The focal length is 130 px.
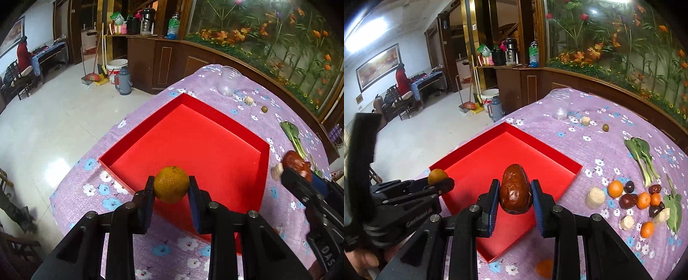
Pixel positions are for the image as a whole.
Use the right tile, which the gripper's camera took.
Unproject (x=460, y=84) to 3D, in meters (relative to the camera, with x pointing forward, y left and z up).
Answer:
(3.352, 1.573, 1.893)

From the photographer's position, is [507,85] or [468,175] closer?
[468,175]

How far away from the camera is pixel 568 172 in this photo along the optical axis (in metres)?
0.26

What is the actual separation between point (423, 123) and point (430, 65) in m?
3.02

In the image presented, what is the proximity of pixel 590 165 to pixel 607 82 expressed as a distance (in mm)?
1145

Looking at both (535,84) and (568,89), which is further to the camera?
(535,84)

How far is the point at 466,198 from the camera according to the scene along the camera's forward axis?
23.3 cm

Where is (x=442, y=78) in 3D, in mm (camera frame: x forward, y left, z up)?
(2939, 2027, 1975)

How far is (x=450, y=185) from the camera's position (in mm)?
171

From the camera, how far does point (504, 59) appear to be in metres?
1.43

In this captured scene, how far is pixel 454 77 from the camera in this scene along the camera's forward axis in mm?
2982

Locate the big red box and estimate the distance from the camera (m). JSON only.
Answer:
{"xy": [537, 159], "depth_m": 0.295}

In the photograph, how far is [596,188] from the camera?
7.77 inches

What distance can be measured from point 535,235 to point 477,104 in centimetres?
227.4

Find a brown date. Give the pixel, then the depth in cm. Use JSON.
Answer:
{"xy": [515, 189], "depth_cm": 9.9}

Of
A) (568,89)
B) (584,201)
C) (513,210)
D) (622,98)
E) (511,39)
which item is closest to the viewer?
(513,210)

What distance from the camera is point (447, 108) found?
7.970 ft

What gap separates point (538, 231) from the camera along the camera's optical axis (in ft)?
0.60

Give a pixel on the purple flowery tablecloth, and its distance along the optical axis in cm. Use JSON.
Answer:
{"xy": [613, 150], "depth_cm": 29.1}

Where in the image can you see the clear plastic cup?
(560,104)

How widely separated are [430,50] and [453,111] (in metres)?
3.24
